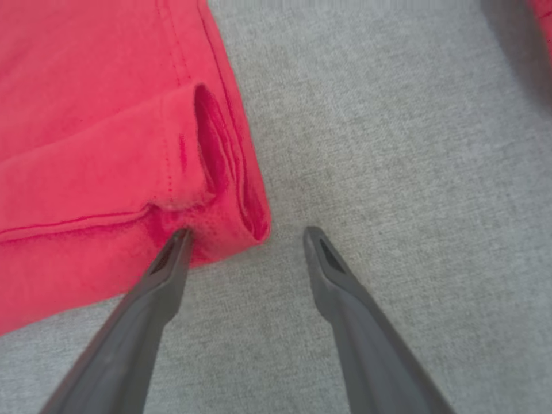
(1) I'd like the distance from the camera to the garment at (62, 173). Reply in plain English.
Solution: The camera is 11.6 centimetres from the garment at (62, 173).
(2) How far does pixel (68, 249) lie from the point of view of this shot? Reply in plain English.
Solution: I'd estimate 11.5 centimetres.
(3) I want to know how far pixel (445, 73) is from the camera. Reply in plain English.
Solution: It's 11.2 centimetres away.
